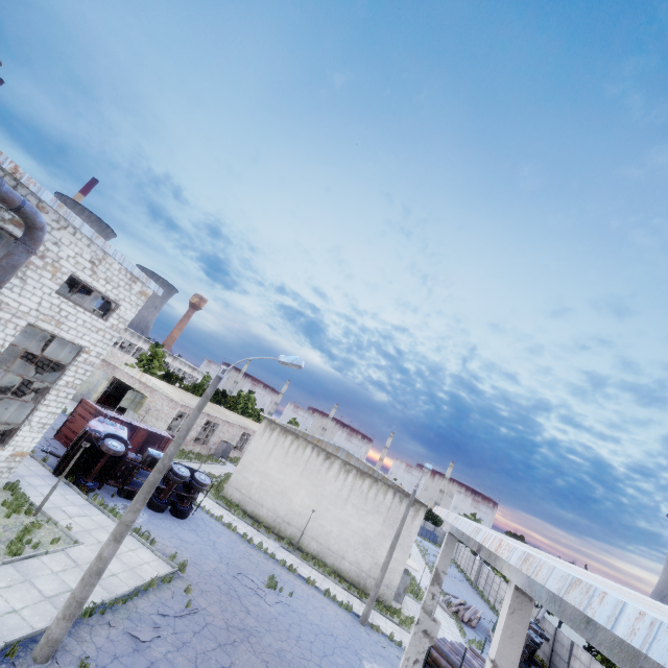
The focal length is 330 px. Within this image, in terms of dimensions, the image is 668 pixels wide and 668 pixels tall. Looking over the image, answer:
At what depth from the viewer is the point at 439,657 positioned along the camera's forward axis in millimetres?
13383

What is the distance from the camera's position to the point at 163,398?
3578 cm

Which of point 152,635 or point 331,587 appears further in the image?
point 331,587

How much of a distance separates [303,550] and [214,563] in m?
11.2

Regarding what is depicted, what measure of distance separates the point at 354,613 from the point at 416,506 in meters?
9.07

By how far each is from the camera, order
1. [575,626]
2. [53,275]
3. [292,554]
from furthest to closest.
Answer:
[292,554]
[53,275]
[575,626]

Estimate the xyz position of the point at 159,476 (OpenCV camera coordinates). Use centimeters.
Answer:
(-539, 440, 1030)

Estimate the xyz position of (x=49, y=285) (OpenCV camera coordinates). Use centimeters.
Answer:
(-1154, -197, 1355)

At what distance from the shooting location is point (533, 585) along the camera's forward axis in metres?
5.36

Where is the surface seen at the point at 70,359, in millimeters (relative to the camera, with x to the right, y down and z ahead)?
(-12452, 1208, 15781)

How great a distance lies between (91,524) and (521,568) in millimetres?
18881

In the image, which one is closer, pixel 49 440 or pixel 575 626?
pixel 575 626

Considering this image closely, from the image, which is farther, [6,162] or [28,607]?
[6,162]

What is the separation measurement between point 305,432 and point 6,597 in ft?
71.7

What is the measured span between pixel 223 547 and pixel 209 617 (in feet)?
24.0

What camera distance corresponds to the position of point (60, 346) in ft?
56.6

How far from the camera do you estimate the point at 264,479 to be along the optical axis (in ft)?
98.7

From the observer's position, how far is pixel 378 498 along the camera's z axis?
92.8 feet

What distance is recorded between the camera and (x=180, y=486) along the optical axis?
877 inches

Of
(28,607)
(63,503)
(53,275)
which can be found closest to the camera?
(28,607)

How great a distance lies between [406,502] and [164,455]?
23200 mm

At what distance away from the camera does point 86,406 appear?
78.2 feet

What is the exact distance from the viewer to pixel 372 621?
21922 mm
